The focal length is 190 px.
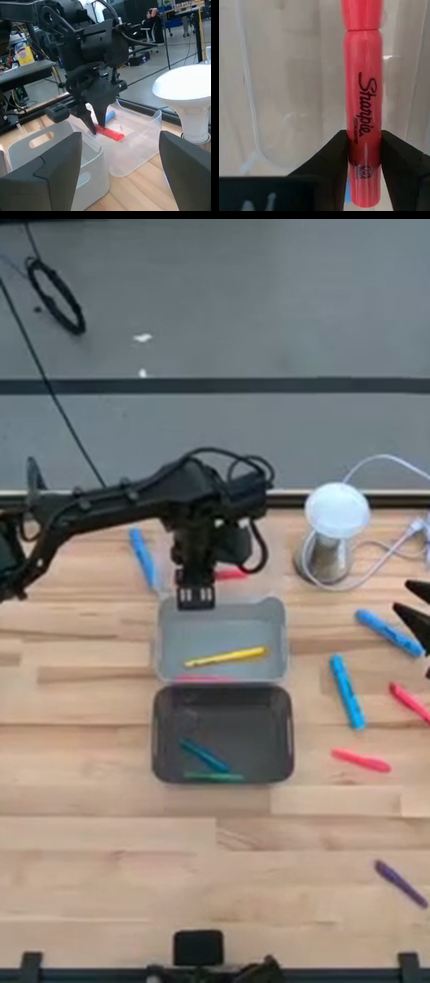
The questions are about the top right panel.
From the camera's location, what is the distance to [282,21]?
0.411 ft

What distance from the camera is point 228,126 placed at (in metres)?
0.16

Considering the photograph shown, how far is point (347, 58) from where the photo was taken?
0.271 ft

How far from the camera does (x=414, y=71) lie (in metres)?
0.12

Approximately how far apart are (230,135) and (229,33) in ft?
0.25

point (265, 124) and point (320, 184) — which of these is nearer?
point (320, 184)

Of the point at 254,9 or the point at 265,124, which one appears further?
the point at 265,124

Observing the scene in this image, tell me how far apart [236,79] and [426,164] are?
0.13 m

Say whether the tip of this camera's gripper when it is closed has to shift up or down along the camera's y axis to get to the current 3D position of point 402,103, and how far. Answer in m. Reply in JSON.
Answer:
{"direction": "up", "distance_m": 0.022}

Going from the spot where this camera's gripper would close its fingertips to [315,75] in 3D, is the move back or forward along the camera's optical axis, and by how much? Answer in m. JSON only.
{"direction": "forward", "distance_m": 0.027}

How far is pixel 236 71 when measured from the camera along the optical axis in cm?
14.0

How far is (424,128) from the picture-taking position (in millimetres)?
138

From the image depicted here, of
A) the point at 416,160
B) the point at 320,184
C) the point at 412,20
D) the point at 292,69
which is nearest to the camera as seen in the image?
the point at 320,184

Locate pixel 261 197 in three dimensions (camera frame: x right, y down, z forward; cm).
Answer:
(-1.1, 1.7, 3.6)

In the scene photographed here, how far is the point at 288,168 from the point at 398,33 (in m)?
0.14

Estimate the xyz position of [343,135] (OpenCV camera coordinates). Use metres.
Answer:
(0.010, 0.015, 0.094)

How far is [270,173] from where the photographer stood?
16.8 centimetres

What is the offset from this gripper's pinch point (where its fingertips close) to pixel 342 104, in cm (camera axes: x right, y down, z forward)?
(-1.0, -2.1, 3.3)

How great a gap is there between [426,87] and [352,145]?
7.6cm

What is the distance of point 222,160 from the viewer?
16.7 centimetres

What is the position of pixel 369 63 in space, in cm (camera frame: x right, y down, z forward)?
(1.9, -1.8, 7.9)

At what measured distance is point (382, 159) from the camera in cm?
9.2

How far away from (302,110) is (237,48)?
2.36 inches

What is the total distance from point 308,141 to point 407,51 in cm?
9.9

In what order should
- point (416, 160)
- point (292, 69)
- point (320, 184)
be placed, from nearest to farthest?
point (320, 184), point (416, 160), point (292, 69)

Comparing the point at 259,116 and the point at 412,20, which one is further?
the point at 259,116

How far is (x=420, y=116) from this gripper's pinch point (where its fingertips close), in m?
0.06
